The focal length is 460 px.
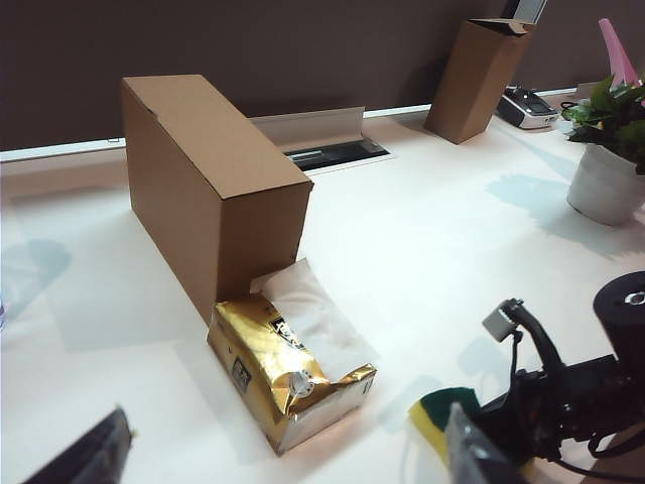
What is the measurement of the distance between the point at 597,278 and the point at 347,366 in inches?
20.52

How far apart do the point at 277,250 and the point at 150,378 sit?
0.536 feet

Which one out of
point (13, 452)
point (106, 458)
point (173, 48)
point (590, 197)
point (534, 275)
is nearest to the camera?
point (106, 458)

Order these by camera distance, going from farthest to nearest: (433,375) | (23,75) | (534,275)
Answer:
1. (534,275)
2. (23,75)
3. (433,375)

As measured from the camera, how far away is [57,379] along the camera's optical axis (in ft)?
1.30

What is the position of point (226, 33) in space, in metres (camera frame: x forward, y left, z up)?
(0.680, 0.155, 0.310)

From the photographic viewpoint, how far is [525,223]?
2.676 feet

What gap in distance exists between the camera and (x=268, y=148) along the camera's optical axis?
1.442 feet

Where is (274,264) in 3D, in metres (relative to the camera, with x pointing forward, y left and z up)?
(0.457, 0.057, -0.021)

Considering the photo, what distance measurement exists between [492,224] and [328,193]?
0.29 m

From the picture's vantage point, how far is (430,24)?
0.95m

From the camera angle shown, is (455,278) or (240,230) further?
(455,278)

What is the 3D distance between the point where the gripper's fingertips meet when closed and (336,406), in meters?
0.33

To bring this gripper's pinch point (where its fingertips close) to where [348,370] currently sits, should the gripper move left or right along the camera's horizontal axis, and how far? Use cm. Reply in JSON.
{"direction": "right", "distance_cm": 2.4}

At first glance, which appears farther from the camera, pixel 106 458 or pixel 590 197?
pixel 590 197

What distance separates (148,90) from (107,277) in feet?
0.67

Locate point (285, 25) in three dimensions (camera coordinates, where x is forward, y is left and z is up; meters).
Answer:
(0.733, 0.072, 0.347)

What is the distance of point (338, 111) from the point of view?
0.89 meters

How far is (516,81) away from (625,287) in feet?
3.83

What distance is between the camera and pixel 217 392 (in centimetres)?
42.2

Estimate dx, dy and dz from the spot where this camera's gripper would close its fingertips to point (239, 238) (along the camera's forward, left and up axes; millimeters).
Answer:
(307, 72, 42)

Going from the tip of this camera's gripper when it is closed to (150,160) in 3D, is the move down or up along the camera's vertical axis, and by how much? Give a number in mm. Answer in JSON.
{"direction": "up", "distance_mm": 124}

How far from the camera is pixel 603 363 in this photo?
39.0 centimetres

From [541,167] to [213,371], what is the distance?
89.3cm

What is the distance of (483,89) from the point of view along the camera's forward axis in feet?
3.15

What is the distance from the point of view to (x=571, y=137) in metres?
0.82

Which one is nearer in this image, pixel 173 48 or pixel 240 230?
pixel 240 230
